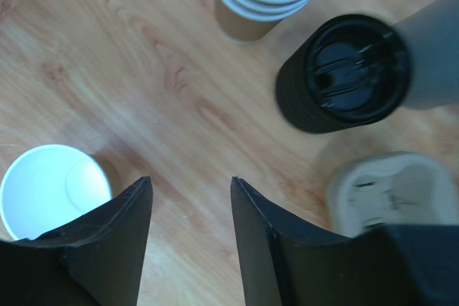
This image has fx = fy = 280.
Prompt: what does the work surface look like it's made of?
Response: It looks like wood, with visible grain.

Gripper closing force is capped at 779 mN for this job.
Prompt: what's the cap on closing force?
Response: 779 mN

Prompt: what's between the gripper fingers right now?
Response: Nothing, there's only bare surface between the fingers.

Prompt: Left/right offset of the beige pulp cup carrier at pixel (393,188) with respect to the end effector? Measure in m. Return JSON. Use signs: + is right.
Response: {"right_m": 0.207}

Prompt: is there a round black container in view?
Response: Yes, upper right

